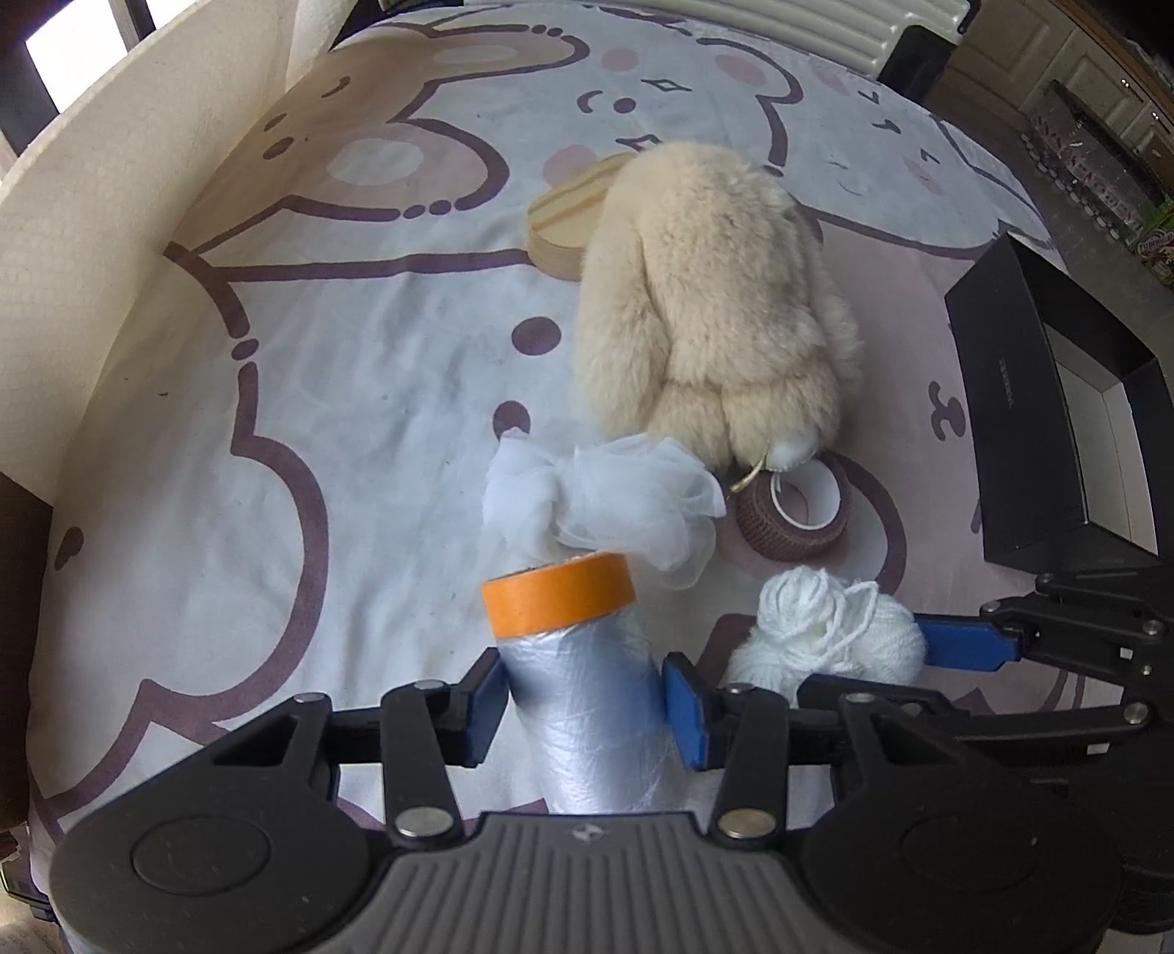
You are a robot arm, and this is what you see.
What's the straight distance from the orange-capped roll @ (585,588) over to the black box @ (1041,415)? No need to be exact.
23 cm

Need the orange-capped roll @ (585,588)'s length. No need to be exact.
4 cm

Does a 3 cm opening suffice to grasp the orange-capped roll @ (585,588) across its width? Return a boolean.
true

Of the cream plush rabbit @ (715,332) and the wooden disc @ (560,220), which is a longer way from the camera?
the wooden disc

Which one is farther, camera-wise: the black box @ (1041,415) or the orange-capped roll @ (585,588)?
the black box

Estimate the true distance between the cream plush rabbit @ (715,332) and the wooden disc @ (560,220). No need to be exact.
11 cm

